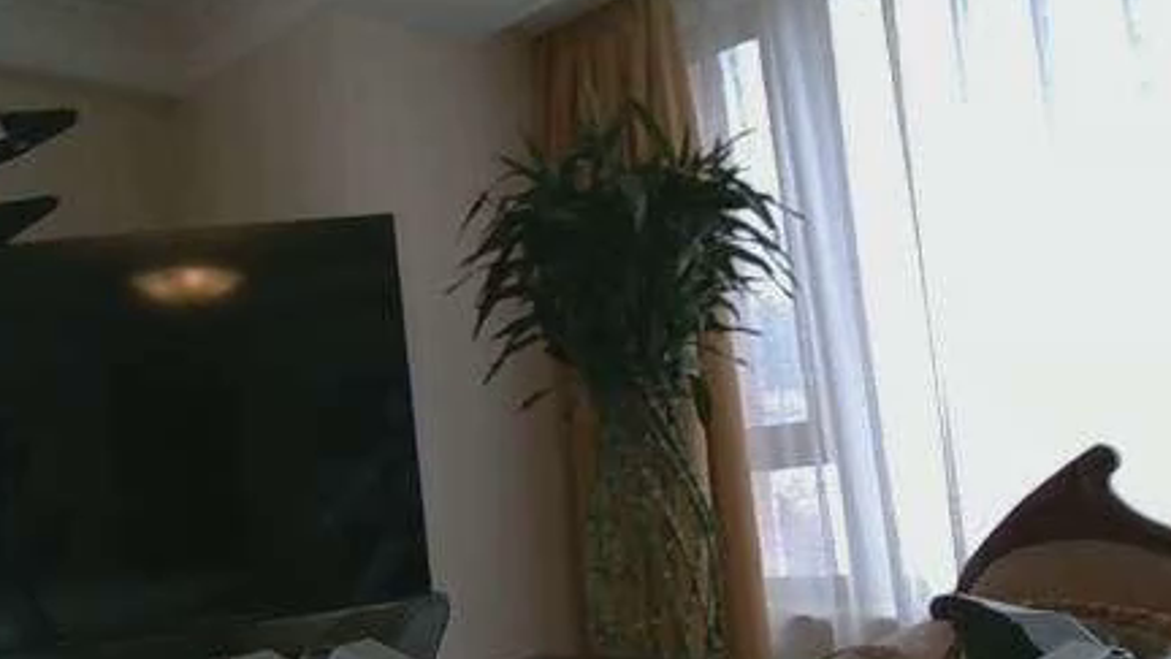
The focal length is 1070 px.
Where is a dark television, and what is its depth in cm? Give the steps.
Position in the image: (101, 443)
Edges: (74, 241), (114, 641)
Size in pixels = √((114 - 74)² + (641 - 241)²) = 402 px
Actual size ≈ 89.1 cm
Depth = focal length · actual size / size in pixels = 1070 · 89.1 / 402 = 237.2 cm
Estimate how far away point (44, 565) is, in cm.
228.3
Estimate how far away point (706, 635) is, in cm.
225.9
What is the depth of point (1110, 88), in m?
2.30
